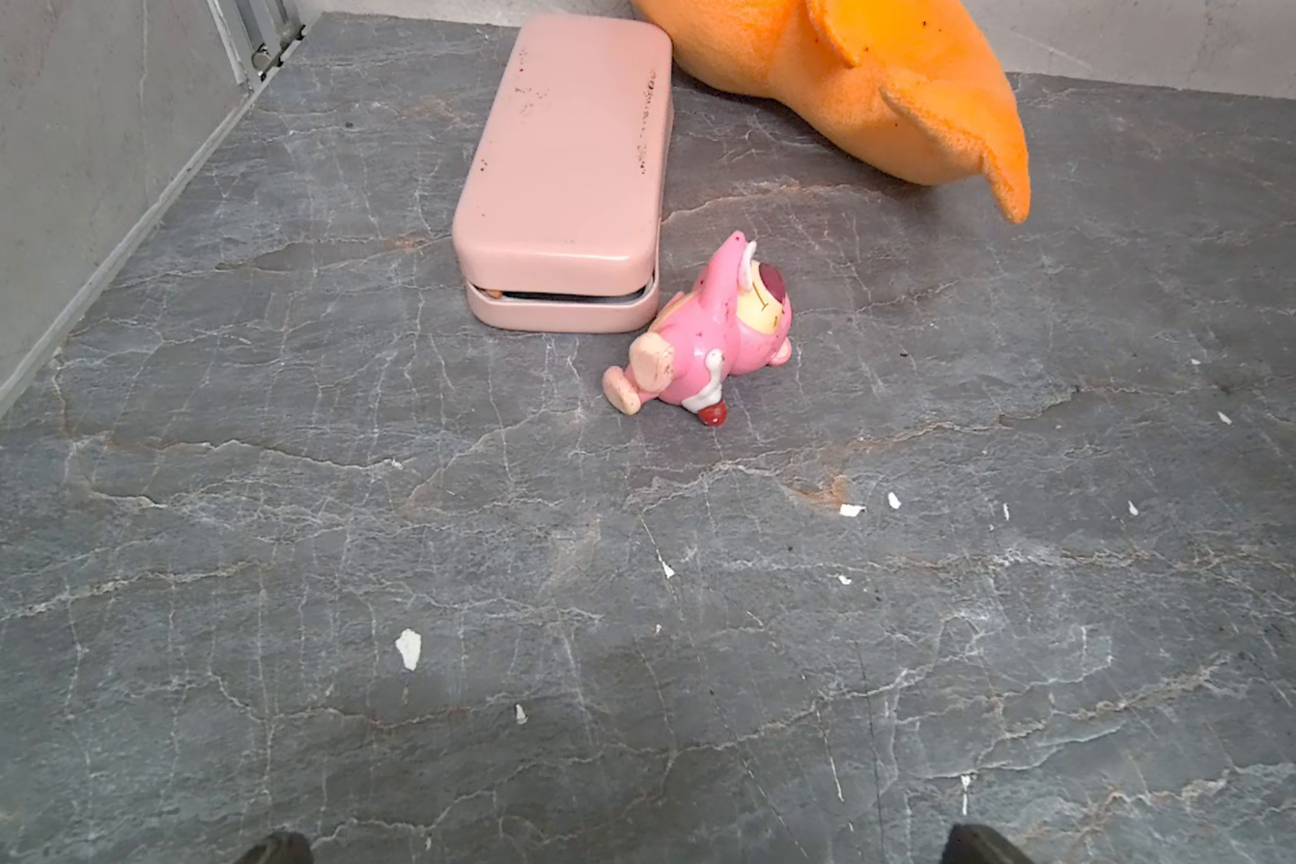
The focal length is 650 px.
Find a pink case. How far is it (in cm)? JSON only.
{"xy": [555, 232], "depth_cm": 20.9}
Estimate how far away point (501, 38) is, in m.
0.351
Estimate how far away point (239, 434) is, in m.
0.204
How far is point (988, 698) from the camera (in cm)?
16.3
